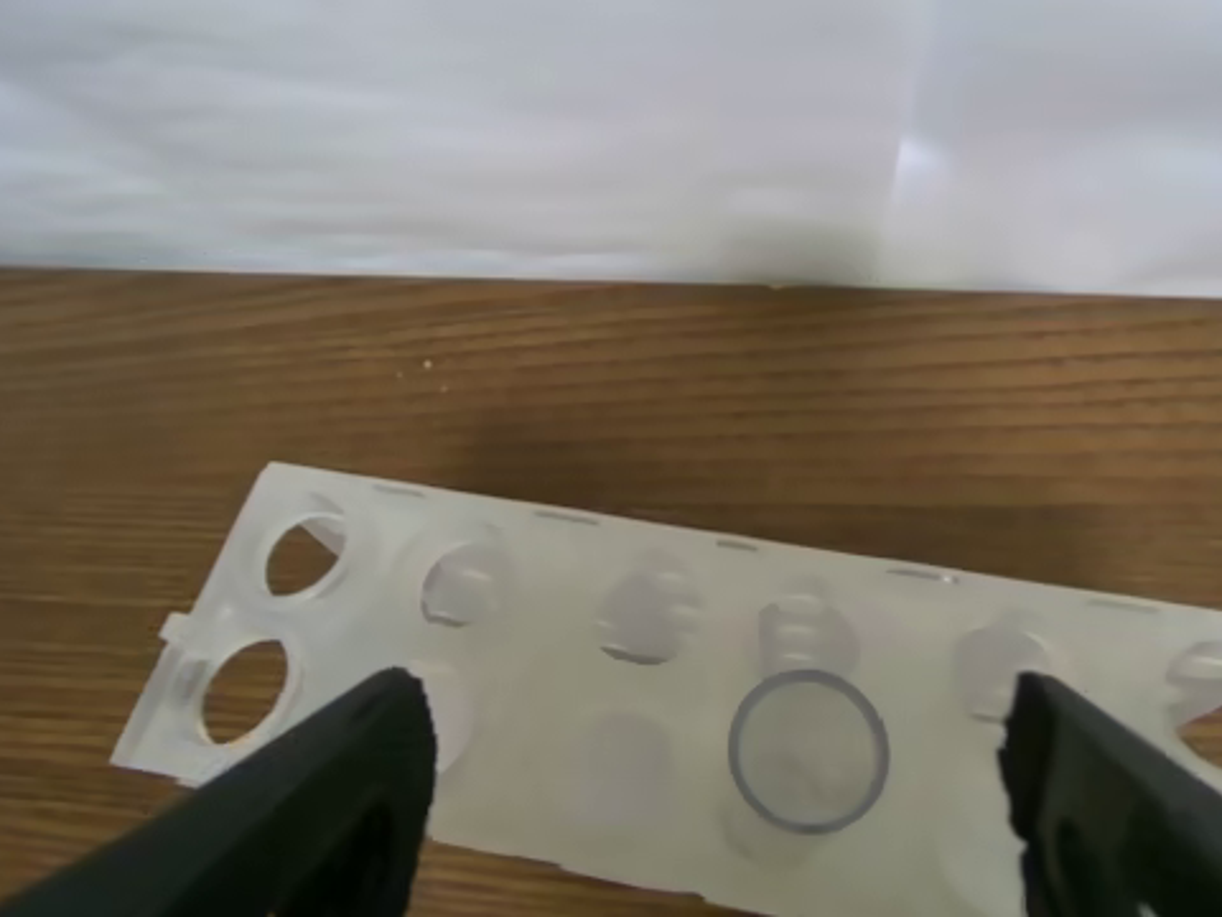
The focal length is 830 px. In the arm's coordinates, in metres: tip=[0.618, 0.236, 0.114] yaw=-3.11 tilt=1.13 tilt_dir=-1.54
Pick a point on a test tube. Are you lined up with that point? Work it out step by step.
Test tube: at (805, 755)
Spot straight below the gripper: (738, 767)
Offset right in the image ≈ 0.010 m
Offset up in the image ≈ 0.003 m
Image right, in the arm's axes = (cos(yaw), sin(yaw)) = (cos(-3.11), sin(-3.11)) = (-1.000, -0.032)
Image up, in the arm's axes = (-sin(yaw), cos(yaw)) = (0.032, -1.000)
Move = offset right × image right + offset up × image up = 0.010 × (-1.000, -0.032) + 0.003 × (0.032, -1.000) = (-0.010, -0.003) m
Goal = tip + move = (0.618, 0.236) + (-0.010, -0.003) = (0.608, 0.233) m
Distance to move = √((-0.010)² + (-0.003)²) = 0.010 m
Lined up (within 0.02 m)? 0.010 < 0.02, so yes
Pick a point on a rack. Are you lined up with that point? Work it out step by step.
Rack: at (540, 638)
Spot straight below the gripper: (738, 767)
Offset right in the image ≈ -0.033 m
Offset up in the image ≈ 0.020 m
Image right, in the arm's axes = (cos(yaw), sin(yaw)) = (cos(-3.11), sin(-3.11)) = (-1.000, -0.032)
Image up, in the arm's axes = (-sin(yaw), cos(yaw)) = (0.032, -1.000)
Move = offset right × image right + offset up × image up = -0.033 × (-1.000, -0.032) + 0.020 × (0.032, -1.000) = (0.034, -0.019) m
Goal = tip + move = (0.618, 0.236) + (0.034, -0.019) = (0.652, 0.217) m
Distance to move = √(0.034² + (-0.019)²) = 0.039 m
Lined up (within 0.02 m)? 0.039 ≥ 0.02, so no
